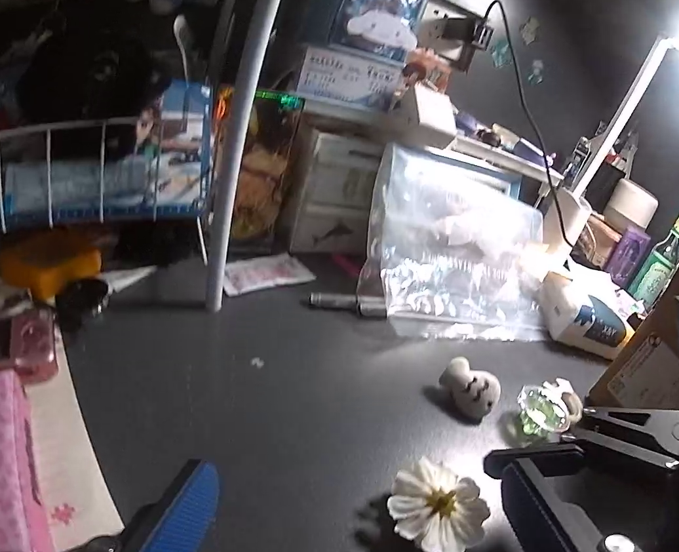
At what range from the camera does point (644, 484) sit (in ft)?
0.432

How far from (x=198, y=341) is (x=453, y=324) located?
0.723 ft

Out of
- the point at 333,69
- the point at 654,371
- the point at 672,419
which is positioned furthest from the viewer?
the point at 333,69

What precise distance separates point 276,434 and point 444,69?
40.6 cm

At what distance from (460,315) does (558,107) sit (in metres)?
0.494

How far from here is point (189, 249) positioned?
1.154ft

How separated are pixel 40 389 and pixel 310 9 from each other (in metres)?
0.404

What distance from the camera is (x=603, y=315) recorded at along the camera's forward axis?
0.381 metres

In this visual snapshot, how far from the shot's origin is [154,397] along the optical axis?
0.216 meters

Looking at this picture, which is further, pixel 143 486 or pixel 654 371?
pixel 654 371

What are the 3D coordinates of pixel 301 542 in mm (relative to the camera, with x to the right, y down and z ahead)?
(-20, 127, 163)

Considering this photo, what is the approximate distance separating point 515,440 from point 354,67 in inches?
13.57

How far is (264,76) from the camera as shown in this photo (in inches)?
13.18

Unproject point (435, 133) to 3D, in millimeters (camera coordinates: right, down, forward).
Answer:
(83, -131, 339)

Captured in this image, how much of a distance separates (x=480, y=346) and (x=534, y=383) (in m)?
0.062

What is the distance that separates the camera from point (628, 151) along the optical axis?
62.3cm

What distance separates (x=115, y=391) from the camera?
0.692ft

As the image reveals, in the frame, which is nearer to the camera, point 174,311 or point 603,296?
point 174,311

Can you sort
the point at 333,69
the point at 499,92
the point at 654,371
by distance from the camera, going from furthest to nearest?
the point at 499,92 → the point at 333,69 → the point at 654,371

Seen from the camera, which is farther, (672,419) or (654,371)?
(654,371)

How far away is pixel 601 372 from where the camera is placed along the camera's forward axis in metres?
0.376

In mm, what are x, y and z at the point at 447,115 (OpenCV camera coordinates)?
(98, -154, 349)

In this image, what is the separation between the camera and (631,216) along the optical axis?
1.895 feet
